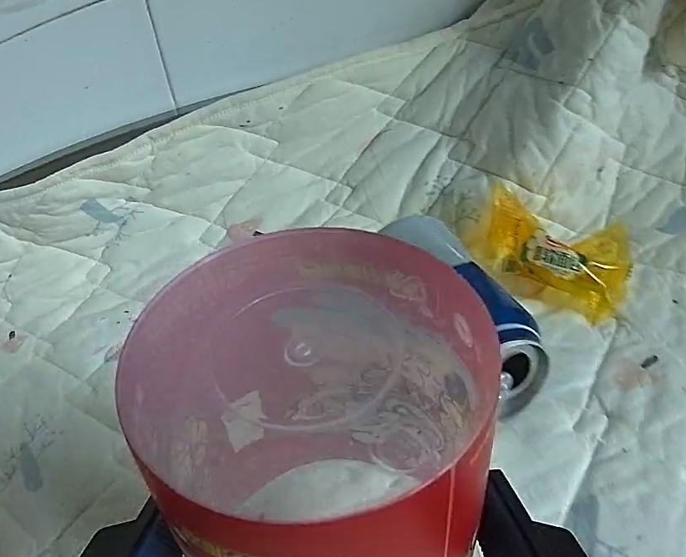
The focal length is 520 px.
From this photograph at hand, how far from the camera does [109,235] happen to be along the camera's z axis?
37.8 centimetres

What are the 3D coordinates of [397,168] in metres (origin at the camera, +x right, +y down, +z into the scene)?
(0.041, -0.084, 0.382)

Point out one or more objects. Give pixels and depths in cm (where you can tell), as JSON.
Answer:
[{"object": "yellow candy wrapper", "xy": [556, 258], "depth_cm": 28.5}, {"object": "red printed cup", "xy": [313, 431]}]

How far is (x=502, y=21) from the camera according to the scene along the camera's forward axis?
0.36 metres

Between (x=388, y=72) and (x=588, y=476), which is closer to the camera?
(x=588, y=476)

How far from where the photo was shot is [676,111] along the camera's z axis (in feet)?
1.13

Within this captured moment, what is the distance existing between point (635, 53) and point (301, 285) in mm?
346

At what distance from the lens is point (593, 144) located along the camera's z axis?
1.070ft

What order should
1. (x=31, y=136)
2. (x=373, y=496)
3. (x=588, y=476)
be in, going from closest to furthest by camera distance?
1. (x=373, y=496)
2. (x=588, y=476)
3. (x=31, y=136)

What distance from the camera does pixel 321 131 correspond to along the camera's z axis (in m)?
0.39

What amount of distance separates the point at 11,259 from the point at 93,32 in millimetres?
194

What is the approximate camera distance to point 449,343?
67mm

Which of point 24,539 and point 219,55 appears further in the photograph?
point 219,55

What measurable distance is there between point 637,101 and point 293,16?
0.27m

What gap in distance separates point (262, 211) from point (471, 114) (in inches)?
6.84

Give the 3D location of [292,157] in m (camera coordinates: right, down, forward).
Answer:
(-0.039, -0.094, 0.390)

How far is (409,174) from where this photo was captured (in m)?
0.38

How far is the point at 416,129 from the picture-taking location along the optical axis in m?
0.38
